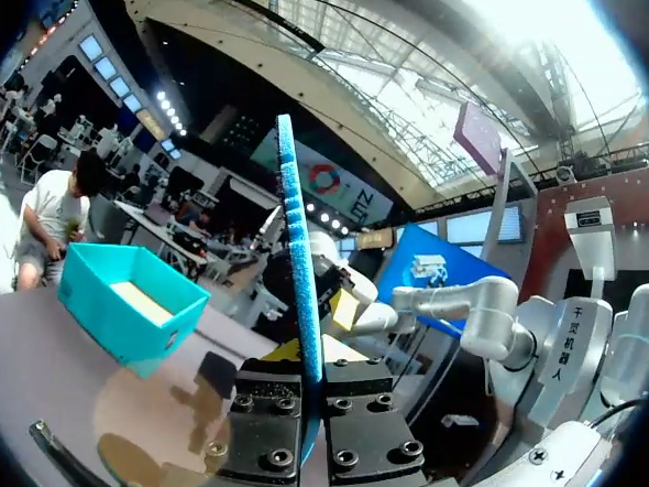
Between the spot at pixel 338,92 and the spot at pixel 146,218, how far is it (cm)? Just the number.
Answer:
516.3
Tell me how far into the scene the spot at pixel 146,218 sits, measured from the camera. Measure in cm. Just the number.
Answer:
195.8
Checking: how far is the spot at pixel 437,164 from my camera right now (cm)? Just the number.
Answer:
519.6
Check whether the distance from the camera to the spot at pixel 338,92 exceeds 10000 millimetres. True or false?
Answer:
False
